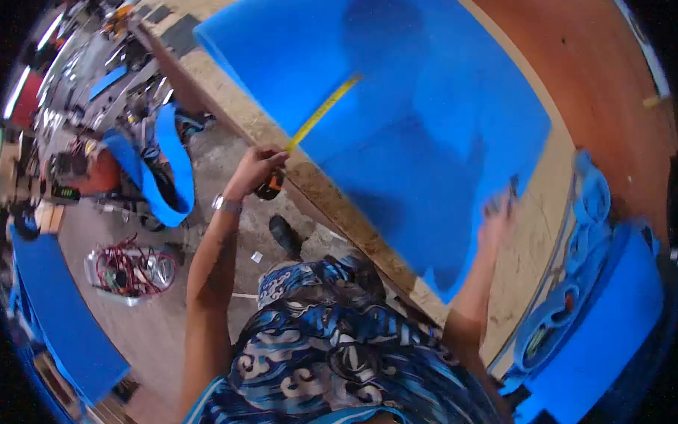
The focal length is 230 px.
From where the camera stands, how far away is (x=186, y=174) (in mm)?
1191

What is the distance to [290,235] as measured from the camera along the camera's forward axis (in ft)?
4.218

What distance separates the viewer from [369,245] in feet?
1.709

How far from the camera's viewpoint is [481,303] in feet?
1.185

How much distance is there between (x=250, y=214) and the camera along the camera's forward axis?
4.499 feet

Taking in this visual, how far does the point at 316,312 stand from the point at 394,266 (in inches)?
10.99

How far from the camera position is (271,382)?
0.573ft

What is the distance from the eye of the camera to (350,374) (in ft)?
0.626

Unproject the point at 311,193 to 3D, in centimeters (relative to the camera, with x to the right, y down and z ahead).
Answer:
(-6.2, -4.1, 50.7)

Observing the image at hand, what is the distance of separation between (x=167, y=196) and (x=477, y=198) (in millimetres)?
1540

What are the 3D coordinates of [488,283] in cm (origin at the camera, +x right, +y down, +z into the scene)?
(29.7, 14.3, 36.8)

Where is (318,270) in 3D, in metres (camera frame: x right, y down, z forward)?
(-0.056, 0.156, 0.598)

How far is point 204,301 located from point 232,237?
12.3 centimetres

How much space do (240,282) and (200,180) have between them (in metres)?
0.688

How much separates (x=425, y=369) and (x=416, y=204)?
0.378 m

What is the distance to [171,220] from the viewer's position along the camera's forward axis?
1.085 metres

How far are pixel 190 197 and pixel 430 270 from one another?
1.349 metres

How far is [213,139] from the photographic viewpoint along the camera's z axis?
1.253 meters
